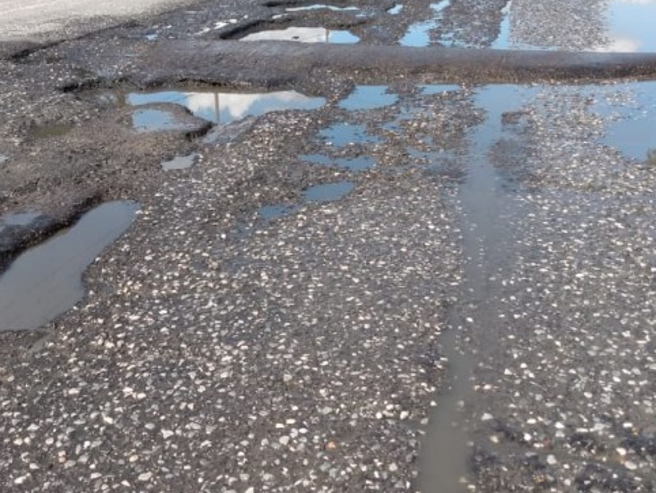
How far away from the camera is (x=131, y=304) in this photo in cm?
370

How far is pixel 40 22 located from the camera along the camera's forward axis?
11803 mm

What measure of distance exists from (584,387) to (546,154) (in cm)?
310

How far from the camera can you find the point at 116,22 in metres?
11.7

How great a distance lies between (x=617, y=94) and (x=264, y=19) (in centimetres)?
602

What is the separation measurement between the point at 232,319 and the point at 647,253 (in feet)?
7.28

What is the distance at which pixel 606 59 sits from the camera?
30.6ft

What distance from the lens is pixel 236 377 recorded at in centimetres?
315

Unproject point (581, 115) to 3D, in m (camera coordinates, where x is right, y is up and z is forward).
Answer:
(2.15, 1.12, 7.13)

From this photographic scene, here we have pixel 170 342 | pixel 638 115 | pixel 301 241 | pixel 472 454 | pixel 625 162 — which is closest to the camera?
pixel 472 454

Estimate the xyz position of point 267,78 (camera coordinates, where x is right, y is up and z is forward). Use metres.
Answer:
(-0.62, 1.71, 8.23)

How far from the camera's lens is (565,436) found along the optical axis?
2.89 m

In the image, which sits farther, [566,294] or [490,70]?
[490,70]

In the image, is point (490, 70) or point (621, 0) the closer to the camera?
point (490, 70)

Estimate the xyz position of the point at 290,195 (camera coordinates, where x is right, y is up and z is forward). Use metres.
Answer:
(-0.24, 0.32, 5.10)

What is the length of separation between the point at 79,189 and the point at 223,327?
7.05ft

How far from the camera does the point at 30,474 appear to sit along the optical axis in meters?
2.61

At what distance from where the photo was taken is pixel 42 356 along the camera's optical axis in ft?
10.8

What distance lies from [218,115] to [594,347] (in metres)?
4.49

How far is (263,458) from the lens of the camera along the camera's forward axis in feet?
8.95

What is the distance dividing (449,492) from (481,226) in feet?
7.46

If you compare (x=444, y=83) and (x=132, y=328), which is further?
(x=444, y=83)

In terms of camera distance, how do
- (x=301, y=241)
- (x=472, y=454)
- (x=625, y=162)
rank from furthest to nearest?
(x=625, y=162)
(x=301, y=241)
(x=472, y=454)
